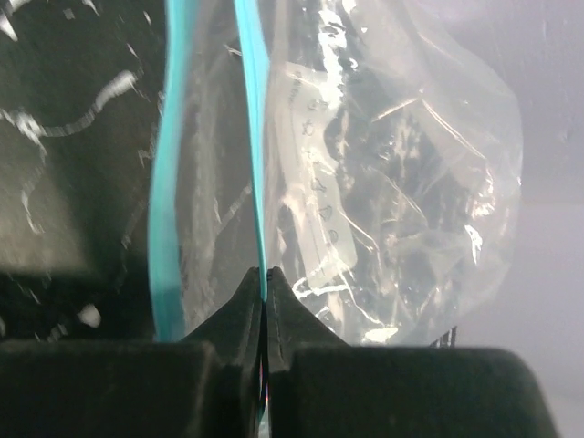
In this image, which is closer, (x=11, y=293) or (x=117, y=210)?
(x=11, y=293)

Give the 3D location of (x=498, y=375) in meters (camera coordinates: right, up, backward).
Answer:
(0.017, -0.013, -0.033)

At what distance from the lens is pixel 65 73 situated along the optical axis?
109 mm

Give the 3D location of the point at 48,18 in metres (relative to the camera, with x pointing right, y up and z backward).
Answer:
(-0.068, 0.056, -0.105)

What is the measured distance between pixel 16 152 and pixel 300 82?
12.5 centimetres

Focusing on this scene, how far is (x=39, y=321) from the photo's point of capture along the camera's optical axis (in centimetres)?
10.5

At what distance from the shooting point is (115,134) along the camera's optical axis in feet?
0.403

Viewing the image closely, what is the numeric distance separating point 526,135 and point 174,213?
0.355m

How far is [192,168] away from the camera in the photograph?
0.149 m

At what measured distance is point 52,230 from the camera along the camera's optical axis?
0.108 m

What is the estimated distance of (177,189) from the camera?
0.471 ft

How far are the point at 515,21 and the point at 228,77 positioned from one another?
0.639 ft

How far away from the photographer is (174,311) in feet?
0.466

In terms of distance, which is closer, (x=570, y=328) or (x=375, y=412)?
(x=375, y=412)

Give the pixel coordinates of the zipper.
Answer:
(252, 137)

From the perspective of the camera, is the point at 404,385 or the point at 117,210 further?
the point at 117,210

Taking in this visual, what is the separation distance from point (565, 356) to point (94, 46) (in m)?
0.566

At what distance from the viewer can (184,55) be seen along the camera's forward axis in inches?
5.69
